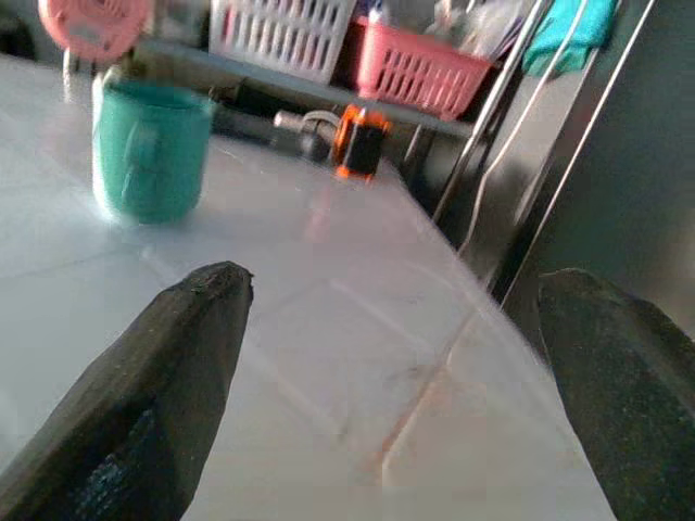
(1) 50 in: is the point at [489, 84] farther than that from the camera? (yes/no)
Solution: No
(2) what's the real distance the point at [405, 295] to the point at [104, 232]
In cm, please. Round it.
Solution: Approximately 24 cm
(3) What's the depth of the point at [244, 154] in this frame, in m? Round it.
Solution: Approximately 0.58 m
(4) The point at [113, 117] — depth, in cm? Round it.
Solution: Approximately 29 cm
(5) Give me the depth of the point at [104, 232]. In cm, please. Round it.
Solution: Approximately 32 cm
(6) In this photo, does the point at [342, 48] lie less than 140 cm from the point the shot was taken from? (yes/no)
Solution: Yes
